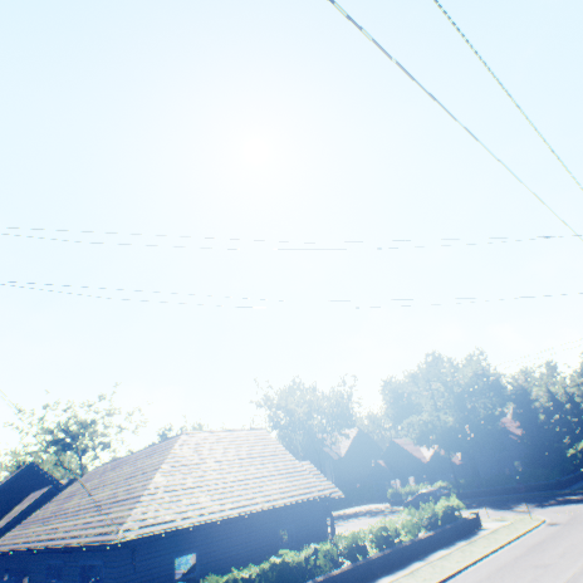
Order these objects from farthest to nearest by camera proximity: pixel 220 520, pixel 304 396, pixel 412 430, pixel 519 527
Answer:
1. pixel 304 396
2. pixel 412 430
3. pixel 519 527
4. pixel 220 520

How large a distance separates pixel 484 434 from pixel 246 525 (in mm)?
29801

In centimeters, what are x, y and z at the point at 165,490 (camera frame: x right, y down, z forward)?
(-538, 867, 1836)

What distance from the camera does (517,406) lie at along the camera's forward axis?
4011cm

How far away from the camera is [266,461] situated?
75.6 ft

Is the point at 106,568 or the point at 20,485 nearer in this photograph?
the point at 106,568

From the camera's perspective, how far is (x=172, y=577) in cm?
1588

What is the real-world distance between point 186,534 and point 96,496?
9.56m

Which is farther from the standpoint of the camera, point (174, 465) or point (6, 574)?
point (6, 574)

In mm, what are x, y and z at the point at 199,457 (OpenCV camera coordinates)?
(-4627, 8580, 21546)

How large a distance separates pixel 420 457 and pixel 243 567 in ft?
150

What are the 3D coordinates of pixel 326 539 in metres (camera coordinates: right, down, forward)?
(1.71, 11.43, 18.86)

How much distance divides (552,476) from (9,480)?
183 ft

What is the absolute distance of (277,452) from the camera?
2431 centimetres

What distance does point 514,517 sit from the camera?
82.8 feet

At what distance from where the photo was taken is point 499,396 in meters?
44.5

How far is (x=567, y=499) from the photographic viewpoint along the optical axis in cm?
2858

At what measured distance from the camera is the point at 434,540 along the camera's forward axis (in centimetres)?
2112

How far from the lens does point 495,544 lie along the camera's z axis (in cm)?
1913

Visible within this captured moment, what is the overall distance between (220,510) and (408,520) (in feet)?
33.8

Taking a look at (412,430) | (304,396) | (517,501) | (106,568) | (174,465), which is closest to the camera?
(106,568)

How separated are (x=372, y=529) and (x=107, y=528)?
466 inches

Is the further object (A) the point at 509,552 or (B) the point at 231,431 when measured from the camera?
(B) the point at 231,431
